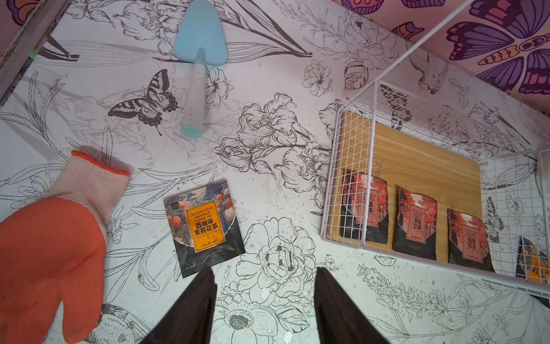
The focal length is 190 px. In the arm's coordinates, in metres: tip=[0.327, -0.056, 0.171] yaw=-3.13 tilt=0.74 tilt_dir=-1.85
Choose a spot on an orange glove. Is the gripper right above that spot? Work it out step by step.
Orange glove: pixel (54, 234)
Going straight down, the gripper lands at: (235, 242)
Offset right in the image ≈ -0.188 m
Offset up in the image ≈ 0.012 m
Image right, in the arm's axes = (cos(yaw), sin(yaw)) = (cos(-3.13), sin(-3.13)) = (-1.000, -0.012)
Image up, in the arm's axes = (-sin(yaw), cos(yaw)) = (0.012, -1.000)
Move = offset right × image right + offset up × image up = -0.188 × (-1.000, -0.012) + 0.012 × (0.012, -1.000) = (0.188, -0.010) m
Goal = tip + move = (0.327, -0.056) + (0.188, -0.010) = (0.515, -0.066) m
Distance to move = √(0.188² + (-0.010)²) = 0.188 m
Lined up (within 0.02 m)? 0.188 ≥ 0.02, so no
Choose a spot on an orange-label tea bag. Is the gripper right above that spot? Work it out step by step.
Orange-label tea bag: pixel (203, 219)
Going straight down, the gripper lands at: (235, 242)
Offset right in the image ≈ -0.040 m
Offset up in the image ≈ 0.026 m
Image right, in the arm's axes = (cos(yaw), sin(yaw)) = (cos(-3.13), sin(-3.13)) = (-1.000, -0.012)
Image up, in the arm's axes = (-sin(yaw), cos(yaw)) = (0.012, -1.000)
Move = offset right × image right + offset up × image up = -0.040 × (-1.000, -0.012) + 0.026 × (0.012, -1.000) = (0.040, -0.026) m
Goal = tip + move = (0.327, -0.056) + (0.040, -0.026) = (0.367, -0.082) m
Distance to move = √(0.040² + (-0.026)²) = 0.048 m
Lined up (within 0.02 m)? 0.048 ≥ 0.02, so no
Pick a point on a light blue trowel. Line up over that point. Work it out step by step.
Light blue trowel: pixel (199, 44)
Going straight down, the gripper lands at: (235, 242)
Offset right in the image ≈ -0.061 m
Offset up in the image ≈ 0.253 m
Image right, in the arm's axes = (cos(yaw), sin(yaw)) = (cos(-3.13), sin(-3.13)) = (-1.000, -0.012)
Image up, in the arm's axes = (-sin(yaw), cos(yaw)) = (0.012, -1.000)
Move = offset right × image right + offset up × image up = -0.061 × (-1.000, -0.012) + 0.253 × (0.012, -1.000) = (0.064, -0.252) m
Goal = tip + move = (0.327, -0.056) + (0.064, -0.252) = (0.391, -0.308) m
Distance to move = √(0.064² + (-0.252)²) = 0.260 m
Lined up already (within 0.02 m)? 0.260 ≥ 0.02, so no
